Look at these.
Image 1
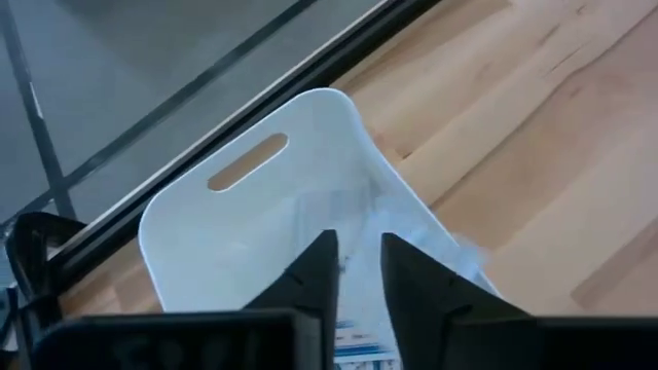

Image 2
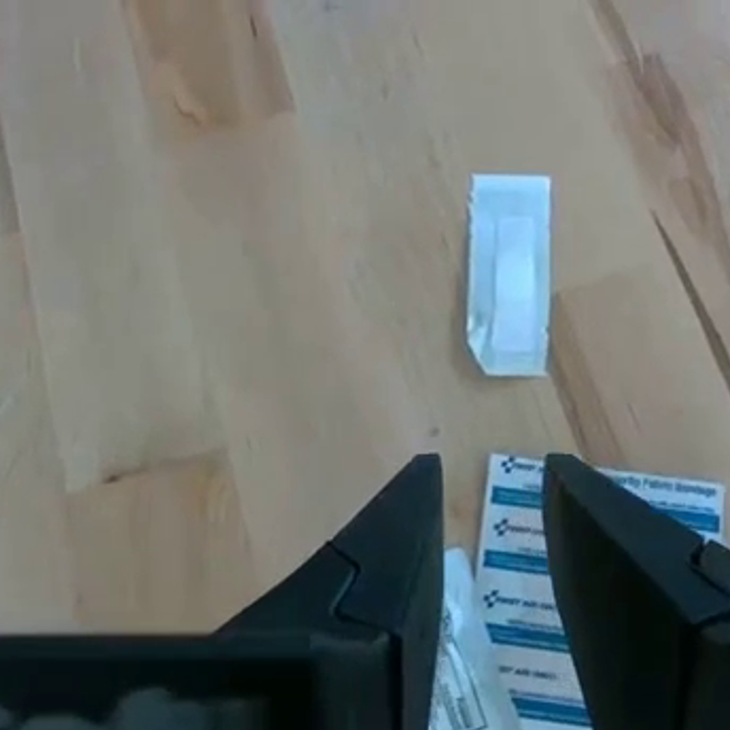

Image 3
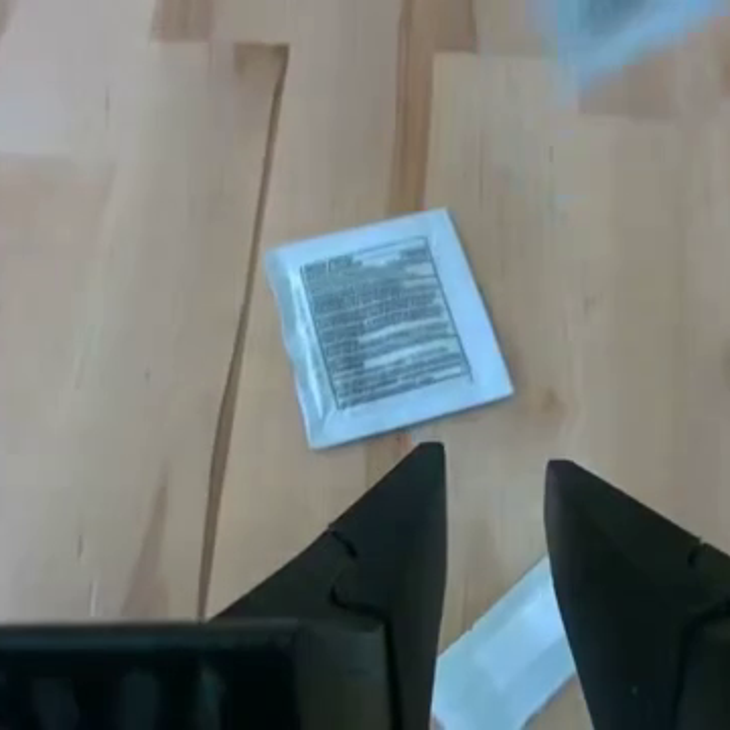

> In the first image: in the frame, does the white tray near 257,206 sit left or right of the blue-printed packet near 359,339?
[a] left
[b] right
a
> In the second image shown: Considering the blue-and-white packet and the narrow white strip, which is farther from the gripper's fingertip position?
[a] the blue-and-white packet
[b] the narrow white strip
b
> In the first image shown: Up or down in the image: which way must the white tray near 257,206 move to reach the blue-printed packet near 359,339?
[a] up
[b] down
b
